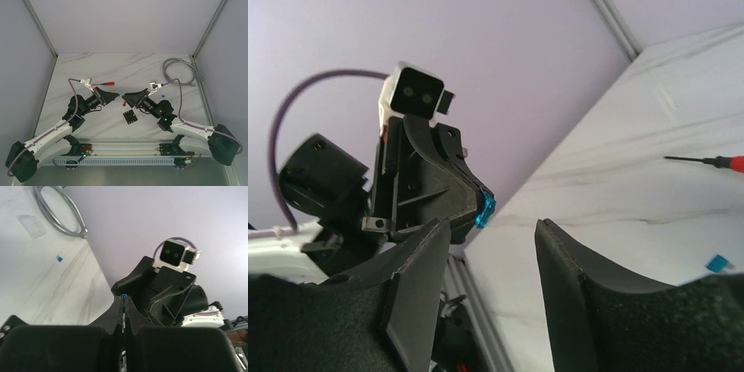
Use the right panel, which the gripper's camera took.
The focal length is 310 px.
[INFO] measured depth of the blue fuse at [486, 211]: 0.17m.
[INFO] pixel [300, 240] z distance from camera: 0.34m.
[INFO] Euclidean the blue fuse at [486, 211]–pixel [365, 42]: 0.61m.
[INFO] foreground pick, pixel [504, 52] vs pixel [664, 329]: Pixel [664, 329].
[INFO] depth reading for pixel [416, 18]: 0.64m.
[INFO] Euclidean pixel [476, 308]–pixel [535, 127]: 0.45m.
